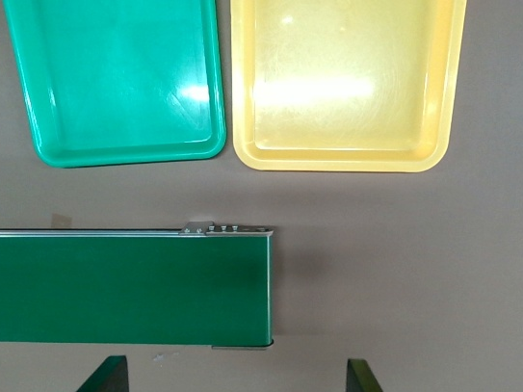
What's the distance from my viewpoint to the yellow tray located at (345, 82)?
Around 46.6 centimetres
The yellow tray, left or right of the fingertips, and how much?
11.4 centimetres right
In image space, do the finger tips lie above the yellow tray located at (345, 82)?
No
